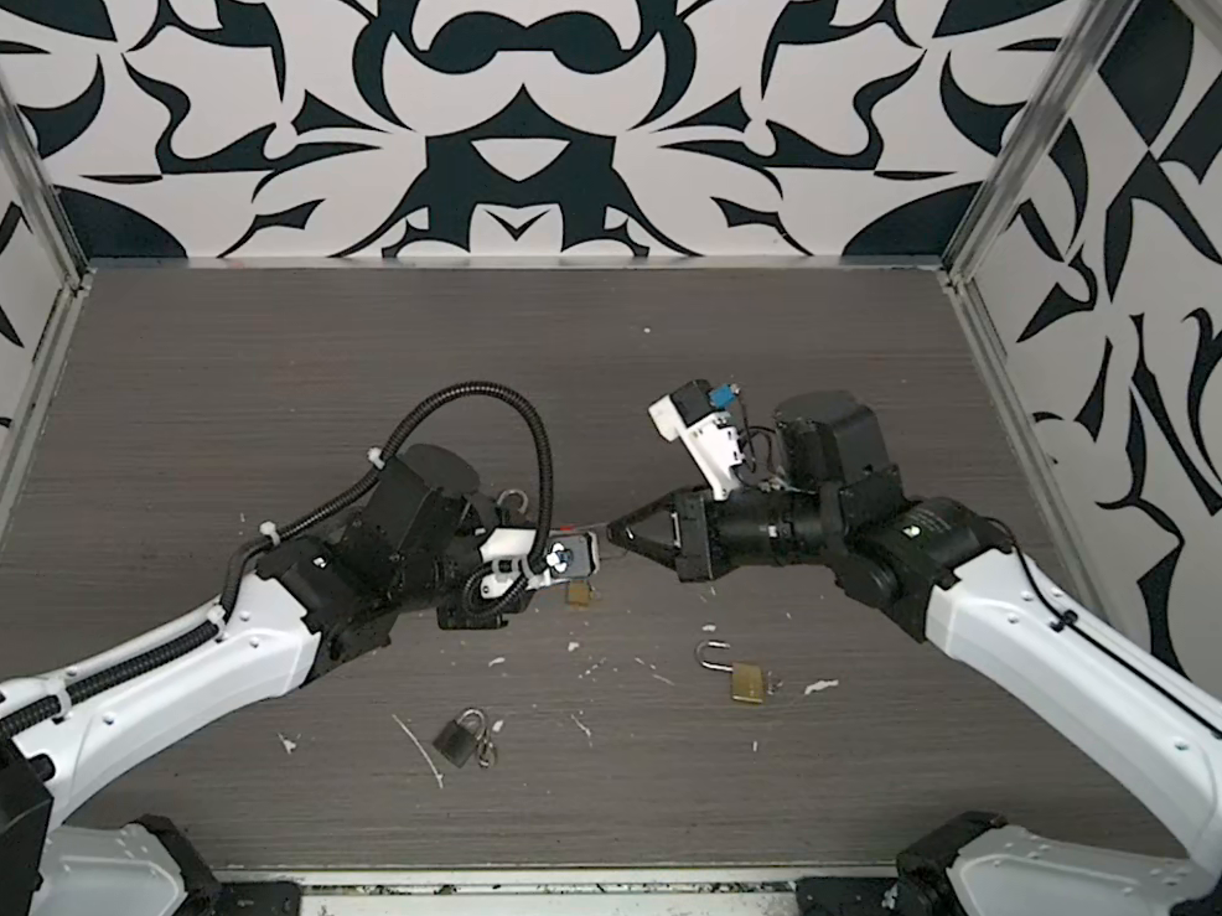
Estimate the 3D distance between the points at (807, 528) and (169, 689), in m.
0.433
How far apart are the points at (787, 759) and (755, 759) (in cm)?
3.1
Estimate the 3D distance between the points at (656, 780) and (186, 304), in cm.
83.9
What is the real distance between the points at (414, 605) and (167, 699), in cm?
21.4
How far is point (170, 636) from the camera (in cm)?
51.8
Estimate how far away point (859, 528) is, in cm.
62.6
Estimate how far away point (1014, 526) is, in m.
0.590
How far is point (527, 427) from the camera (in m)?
0.633
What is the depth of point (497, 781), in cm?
83.4
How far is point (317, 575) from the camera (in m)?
0.603
